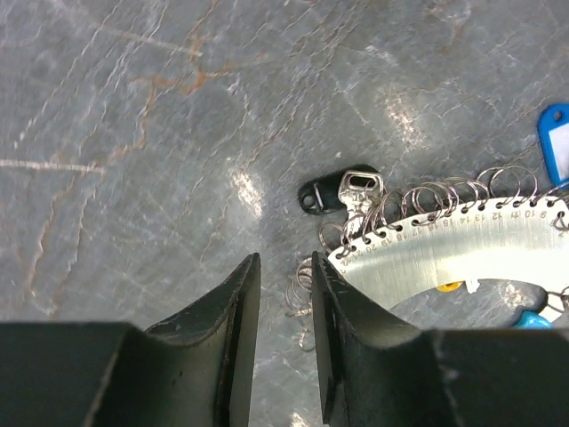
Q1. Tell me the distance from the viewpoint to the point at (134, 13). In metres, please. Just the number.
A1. 0.181

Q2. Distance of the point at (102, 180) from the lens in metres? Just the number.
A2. 0.207

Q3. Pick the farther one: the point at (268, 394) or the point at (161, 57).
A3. point at (268, 394)

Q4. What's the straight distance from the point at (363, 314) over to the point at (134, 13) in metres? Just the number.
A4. 0.190

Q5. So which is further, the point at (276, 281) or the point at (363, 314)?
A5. point at (276, 281)

